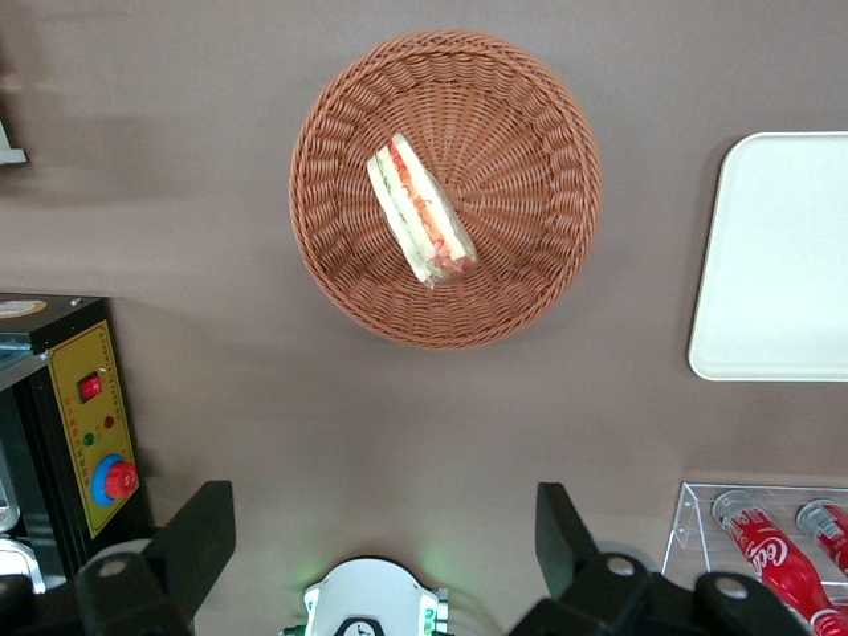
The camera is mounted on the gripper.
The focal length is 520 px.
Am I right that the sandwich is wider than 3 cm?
Yes

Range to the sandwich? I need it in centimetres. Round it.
Roughly 44 cm

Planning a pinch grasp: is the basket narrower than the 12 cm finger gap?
No

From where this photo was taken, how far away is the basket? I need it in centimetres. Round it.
Roughly 49 cm

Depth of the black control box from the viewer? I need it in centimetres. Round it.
Roughly 54 cm

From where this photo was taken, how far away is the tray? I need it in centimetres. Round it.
Roughly 54 cm

